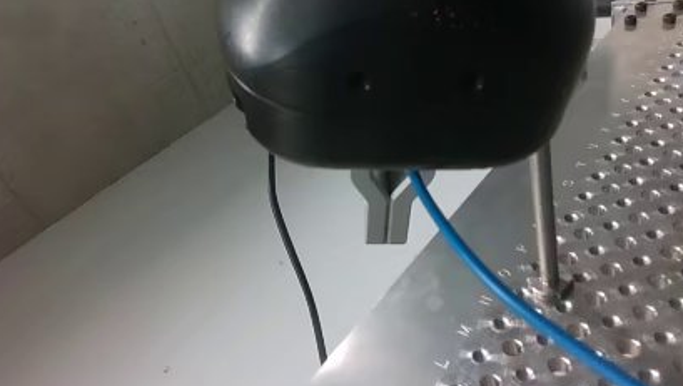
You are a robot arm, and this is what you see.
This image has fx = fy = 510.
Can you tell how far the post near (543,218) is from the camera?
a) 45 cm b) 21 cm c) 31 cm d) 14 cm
b
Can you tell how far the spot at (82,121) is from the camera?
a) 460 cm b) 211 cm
b
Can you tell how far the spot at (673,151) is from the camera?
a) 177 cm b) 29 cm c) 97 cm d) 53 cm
b
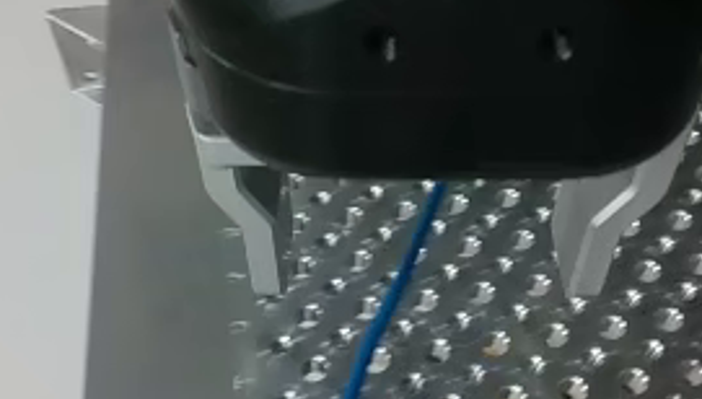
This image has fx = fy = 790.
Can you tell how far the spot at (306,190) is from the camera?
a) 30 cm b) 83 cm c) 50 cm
a
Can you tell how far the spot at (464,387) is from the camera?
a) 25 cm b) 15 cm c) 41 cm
a
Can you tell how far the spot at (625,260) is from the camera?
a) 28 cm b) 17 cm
a
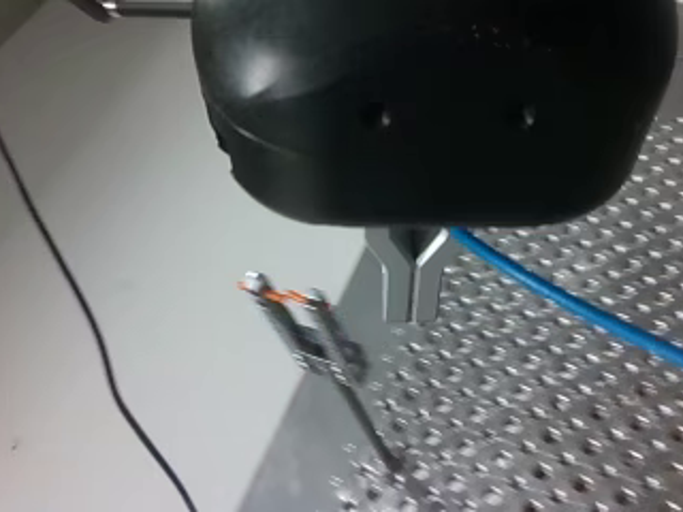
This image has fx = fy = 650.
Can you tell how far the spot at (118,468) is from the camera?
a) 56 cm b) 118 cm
b
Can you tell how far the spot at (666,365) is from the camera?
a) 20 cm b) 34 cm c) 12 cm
b
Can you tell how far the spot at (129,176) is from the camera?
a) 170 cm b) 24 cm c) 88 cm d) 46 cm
a
